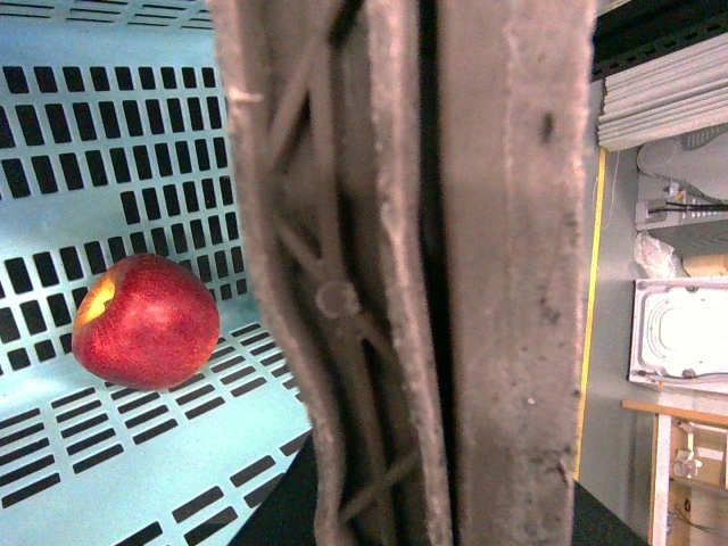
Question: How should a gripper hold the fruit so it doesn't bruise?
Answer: Gently, with light, even pressure

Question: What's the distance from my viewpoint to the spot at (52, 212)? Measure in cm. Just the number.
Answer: 24.0

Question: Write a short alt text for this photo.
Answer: A red and yellow fruit sits in a pale blue slotted container, partly hidden behind a brown gripper finger.

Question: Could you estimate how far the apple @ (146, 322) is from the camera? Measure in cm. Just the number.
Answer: 23.7

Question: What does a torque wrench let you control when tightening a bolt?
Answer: How much torque is applied

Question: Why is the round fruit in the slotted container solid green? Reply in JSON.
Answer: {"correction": "The fruit is not solid green; it is mostly dark red with a yellow patch."}

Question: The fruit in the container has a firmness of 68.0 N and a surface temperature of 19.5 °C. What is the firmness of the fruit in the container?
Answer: The firmness of the fruit is 68.0 N.

